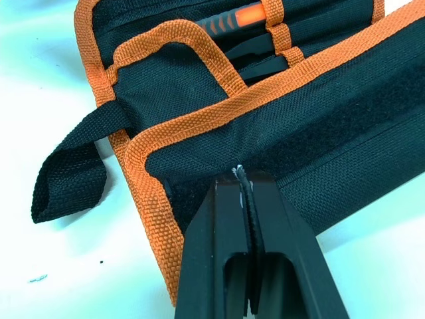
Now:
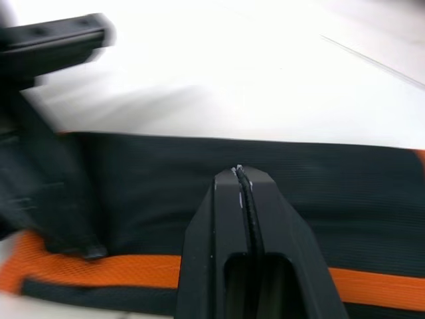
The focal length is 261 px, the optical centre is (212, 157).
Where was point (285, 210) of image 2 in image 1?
on the gripper
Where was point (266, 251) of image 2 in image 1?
on the gripper
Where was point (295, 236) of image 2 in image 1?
on the gripper
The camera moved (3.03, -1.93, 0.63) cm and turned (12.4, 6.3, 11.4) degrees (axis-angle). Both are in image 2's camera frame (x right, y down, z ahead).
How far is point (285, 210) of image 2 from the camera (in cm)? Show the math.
Match in image 1: it moves with the camera, so can't triangulate
Estimated depth ≈ 6.8 cm
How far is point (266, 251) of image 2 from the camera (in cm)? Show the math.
Match in image 1: it moves with the camera, so can't triangulate
Estimated depth ≈ 5.6 cm
